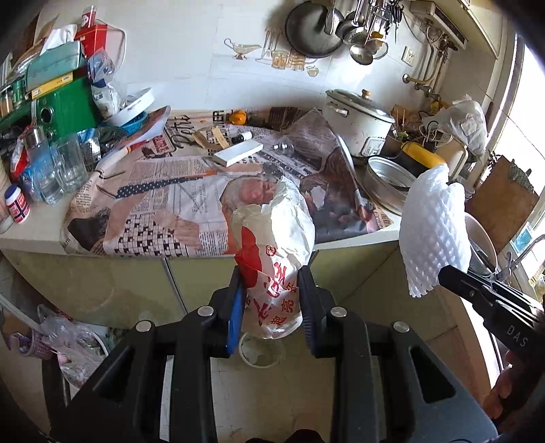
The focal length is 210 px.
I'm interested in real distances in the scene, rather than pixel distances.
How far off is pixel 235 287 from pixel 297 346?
0.998 metres

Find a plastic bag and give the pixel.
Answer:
[68,337]

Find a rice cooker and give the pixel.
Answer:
(357, 119)

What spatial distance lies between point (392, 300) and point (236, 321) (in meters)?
0.715

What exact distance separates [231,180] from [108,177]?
30.5cm

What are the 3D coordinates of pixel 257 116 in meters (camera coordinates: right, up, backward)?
(-0.060, 0.386, -0.718)

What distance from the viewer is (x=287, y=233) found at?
11.6cm

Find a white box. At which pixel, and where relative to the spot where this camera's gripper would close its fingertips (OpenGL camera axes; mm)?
[237,152], offset (-90, 205, -380)

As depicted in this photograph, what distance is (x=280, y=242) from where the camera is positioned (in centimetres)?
10.8

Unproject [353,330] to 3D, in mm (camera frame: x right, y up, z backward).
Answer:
(28, -39, -63)

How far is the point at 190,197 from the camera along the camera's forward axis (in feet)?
1.275

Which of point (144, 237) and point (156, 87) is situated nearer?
point (144, 237)

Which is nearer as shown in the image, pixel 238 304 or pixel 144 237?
pixel 238 304

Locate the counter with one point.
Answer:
(34, 235)

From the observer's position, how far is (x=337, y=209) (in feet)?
1.502

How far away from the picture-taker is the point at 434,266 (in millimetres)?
130

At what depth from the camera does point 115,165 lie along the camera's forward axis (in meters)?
0.396

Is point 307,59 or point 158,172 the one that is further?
point 307,59

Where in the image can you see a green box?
(68,105)

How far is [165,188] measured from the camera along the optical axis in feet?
1.276

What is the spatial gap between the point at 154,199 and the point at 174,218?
0.074 meters

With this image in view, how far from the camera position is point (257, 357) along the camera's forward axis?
73.7 centimetres

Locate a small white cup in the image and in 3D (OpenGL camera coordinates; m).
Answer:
[261, 352], at (-0.051, -0.567, -0.766)
